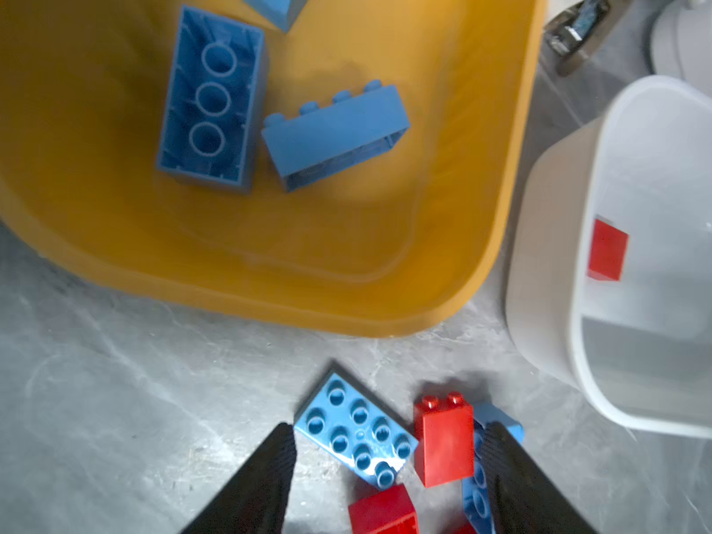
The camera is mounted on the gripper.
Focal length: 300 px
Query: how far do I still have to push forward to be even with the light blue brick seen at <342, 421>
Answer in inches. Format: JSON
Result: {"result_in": 1.7}
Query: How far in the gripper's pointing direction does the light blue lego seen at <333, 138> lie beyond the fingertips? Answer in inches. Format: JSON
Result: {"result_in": 3.2}
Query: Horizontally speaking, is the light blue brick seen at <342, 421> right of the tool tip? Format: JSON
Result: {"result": false}
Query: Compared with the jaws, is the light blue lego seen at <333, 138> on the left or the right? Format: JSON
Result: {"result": "left"}
